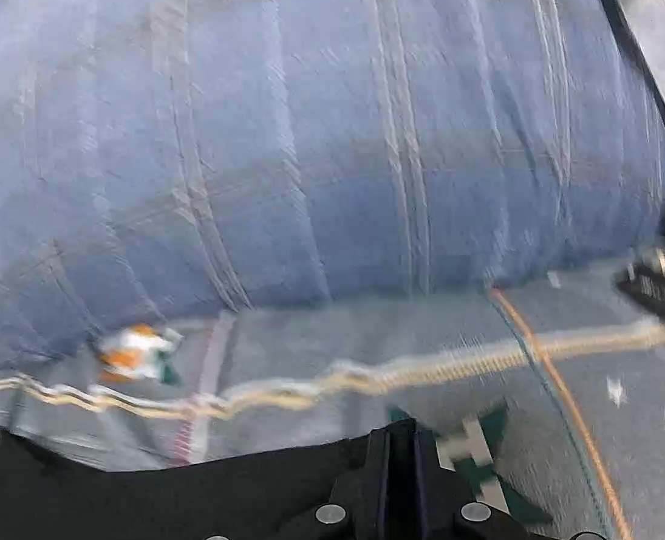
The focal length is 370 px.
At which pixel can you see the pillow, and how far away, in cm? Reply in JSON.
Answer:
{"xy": [267, 137], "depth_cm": 26.6}

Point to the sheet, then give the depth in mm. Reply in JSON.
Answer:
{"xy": [662, 441], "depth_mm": 130}

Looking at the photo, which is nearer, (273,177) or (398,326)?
(398,326)

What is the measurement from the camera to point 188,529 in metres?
0.125

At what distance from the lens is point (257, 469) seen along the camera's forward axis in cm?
15.3

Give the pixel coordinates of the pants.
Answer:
(85, 532)

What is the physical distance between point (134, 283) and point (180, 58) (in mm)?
194

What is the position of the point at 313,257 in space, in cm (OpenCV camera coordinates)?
(-1.5, -1.0, 30.1)

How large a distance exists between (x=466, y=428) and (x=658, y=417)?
0.409 feet

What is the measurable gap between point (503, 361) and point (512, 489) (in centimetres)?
8.5

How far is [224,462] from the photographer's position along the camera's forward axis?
0.161 metres

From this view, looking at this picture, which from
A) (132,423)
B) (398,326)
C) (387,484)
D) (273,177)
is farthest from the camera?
(273,177)

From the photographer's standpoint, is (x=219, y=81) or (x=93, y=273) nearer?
(x=219, y=81)

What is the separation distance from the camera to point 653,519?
9.8 centimetres

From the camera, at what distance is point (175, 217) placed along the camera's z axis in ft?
0.929

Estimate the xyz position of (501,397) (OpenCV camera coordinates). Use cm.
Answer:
(9.1, 6.7, 17.8)

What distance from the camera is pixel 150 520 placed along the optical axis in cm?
13.1

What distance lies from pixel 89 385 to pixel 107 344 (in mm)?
49

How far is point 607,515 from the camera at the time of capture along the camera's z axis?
10.9 cm

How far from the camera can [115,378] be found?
0.723 ft
